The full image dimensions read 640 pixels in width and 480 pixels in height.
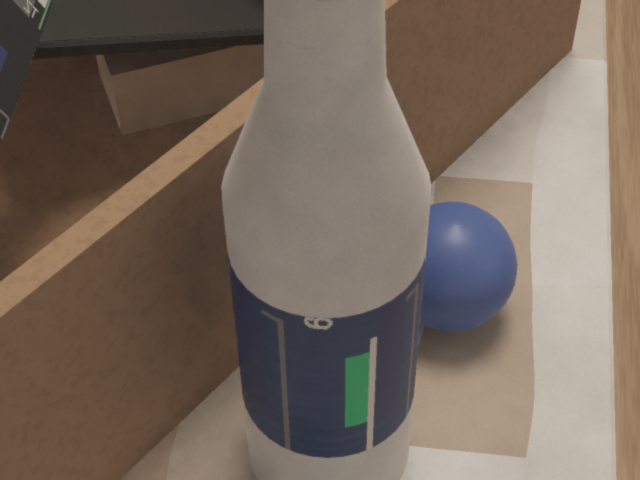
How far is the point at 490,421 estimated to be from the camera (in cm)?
44.5

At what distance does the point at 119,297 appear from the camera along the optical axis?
0.372 meters

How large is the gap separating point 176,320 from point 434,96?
153mm

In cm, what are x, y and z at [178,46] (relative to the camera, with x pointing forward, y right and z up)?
(49.0, -5.9, 8.1)

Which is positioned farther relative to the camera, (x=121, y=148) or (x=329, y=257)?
(x=121, y=148)

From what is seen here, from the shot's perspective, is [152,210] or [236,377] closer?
[152,210]

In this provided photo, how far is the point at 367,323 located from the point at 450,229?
0.369 feet

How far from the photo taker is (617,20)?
1.620 m

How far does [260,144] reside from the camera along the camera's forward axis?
0.309 m

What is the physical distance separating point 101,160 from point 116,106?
2.6 centimetres

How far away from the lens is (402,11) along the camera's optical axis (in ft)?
1.411

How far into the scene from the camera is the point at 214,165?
379mm

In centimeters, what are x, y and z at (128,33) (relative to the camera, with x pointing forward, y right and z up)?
(47.7, -7.8, 8.4)

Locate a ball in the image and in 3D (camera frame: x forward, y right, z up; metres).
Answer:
[465,267], at (0.438, 0.054, -0.010)

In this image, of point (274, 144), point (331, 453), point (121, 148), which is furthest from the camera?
point (121, 148)

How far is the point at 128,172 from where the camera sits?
1.747 ft

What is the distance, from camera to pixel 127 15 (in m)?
0.486

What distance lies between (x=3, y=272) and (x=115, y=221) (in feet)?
0.522
